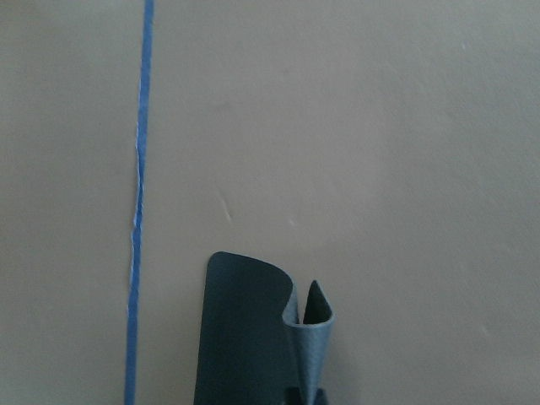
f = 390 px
Seen from the camera, of the surface at (460, 77) and the surface at (194, 108) the further one is the surface at (194, 108).
A straight line from the surface at (15, 28) to the surface at (400, 157) would be 382 mm long.
The distance from the camera to the surface at (201, 246) is 259 mm.
The z-distance from the camera to the surface at (209, 352) is 238 mm.
